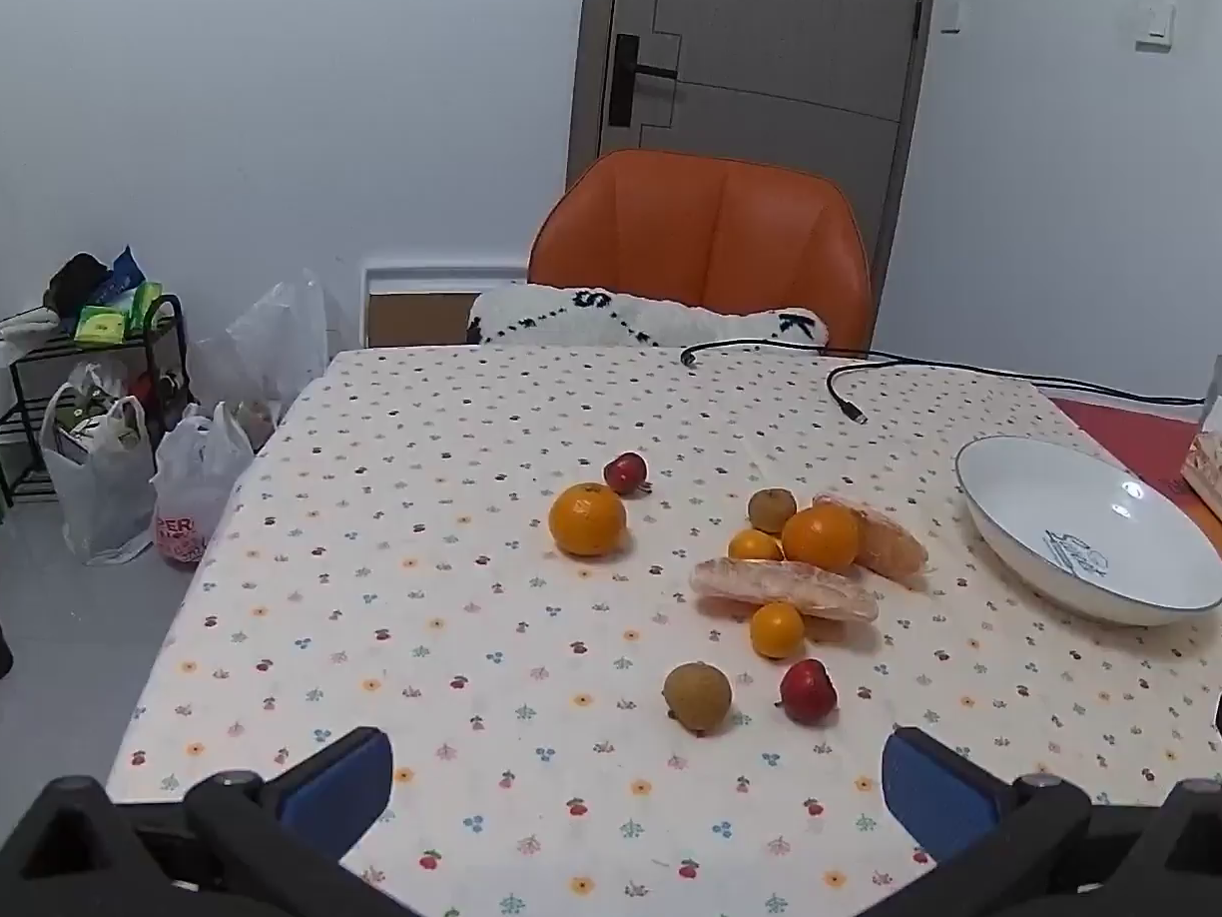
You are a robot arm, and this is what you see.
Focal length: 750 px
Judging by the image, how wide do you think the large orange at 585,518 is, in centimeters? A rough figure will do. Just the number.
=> 4
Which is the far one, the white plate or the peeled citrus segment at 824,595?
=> white plate
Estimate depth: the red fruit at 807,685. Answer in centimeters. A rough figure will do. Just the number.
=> 30
